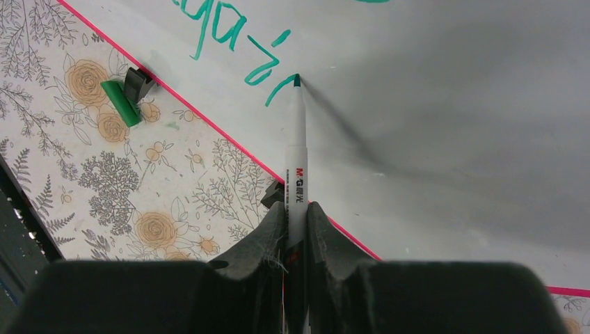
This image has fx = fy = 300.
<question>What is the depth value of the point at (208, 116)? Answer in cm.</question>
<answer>Around 23.6 centimetres.</answer>
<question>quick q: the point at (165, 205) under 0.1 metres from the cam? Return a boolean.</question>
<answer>False</answer>
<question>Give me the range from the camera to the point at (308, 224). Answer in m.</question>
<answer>Around 0.121 metres.</answer>
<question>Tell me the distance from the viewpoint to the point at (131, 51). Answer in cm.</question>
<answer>Around 22.5 centimetres.</answer>
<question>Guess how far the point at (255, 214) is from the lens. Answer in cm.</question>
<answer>Around 29.1 centimetres.</answer>
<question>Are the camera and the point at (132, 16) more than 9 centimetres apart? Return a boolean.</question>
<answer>True</answer>
